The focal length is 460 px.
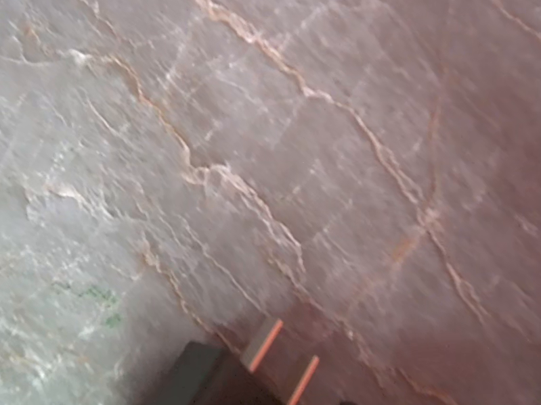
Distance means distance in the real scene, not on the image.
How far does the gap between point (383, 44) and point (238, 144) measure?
0.192 ft

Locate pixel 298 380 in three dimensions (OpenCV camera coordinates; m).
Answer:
(0.006, 0.045, 0.130)

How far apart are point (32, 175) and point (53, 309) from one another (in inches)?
1.36

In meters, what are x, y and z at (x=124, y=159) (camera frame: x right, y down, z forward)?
(-0.042, -0.011, 0.125)

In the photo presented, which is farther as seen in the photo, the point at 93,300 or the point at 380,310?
the point at 380,310

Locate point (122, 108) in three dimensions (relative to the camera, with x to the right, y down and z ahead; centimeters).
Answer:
(-4.4, -2.6, 12.7)

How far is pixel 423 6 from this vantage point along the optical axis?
0.525ft

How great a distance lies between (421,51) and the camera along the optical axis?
0.515 ft

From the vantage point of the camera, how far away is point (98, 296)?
118 millimetres

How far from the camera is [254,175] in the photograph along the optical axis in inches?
5.32

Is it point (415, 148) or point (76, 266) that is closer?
point (76, 266)

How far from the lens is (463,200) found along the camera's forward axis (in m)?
0.15

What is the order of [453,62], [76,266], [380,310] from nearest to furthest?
[76,266], [380,310], [453,62]

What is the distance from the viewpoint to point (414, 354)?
0.460 feet

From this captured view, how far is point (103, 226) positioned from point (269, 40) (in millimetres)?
74

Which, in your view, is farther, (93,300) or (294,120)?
(294,120)

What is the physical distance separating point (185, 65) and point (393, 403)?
0.11m

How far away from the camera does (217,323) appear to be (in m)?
0.13

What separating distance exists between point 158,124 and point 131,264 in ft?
0.13

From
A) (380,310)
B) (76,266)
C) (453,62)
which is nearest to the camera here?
(76,266)

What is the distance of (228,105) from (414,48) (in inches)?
2.56

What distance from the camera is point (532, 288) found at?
15.4 centimetres

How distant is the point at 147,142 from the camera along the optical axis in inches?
5.03
